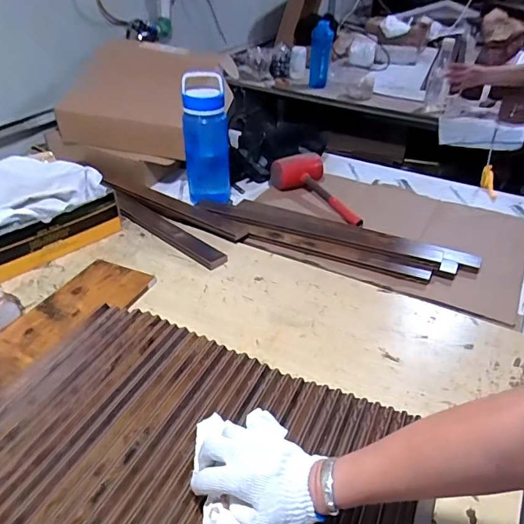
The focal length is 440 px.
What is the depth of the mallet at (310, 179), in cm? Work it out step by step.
Opposite edges: (270, 176), (363, 221)
Physical span ≈ 25.1 cm
Span in pixels = √((363 − 270)² + (221 − 176)²) = 103 px
Distance = focal length × physical span / span in pixels = 440 × 25.1 / 103 = 107.2 cm
